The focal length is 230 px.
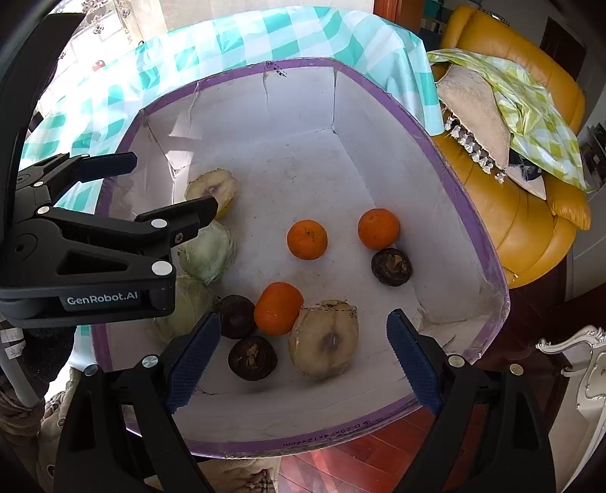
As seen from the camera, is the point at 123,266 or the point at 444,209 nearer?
the point at 123,266

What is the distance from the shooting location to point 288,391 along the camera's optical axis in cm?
16.6

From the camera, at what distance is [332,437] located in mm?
77

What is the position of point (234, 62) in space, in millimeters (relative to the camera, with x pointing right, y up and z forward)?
(-148, 398, 355)

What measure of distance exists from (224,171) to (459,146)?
27.52 inches

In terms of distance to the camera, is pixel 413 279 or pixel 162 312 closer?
pixel 162 312

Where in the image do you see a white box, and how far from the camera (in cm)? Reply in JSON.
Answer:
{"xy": [447, 197], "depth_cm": 13.6}

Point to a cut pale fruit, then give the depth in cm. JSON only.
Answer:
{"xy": [324, 343], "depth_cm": 16.2}

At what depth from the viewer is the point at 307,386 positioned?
6.56 inches

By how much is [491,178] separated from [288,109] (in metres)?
0.679

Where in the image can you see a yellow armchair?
[530, 235]

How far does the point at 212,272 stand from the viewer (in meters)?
0.192

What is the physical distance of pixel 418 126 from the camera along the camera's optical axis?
0.482 ft

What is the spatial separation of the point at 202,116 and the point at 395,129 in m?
0.224

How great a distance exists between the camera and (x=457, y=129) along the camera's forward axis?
0.518m

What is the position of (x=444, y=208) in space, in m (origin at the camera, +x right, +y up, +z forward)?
(0.099, 0.031, 0.143)

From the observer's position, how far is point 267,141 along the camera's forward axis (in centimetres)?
29.5

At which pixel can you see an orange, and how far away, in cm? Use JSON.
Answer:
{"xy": [278, 308], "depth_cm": 17.5}

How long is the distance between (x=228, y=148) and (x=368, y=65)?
21.7 cm

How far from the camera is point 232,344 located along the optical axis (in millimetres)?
197

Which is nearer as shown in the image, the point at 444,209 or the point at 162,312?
the point at 162,312
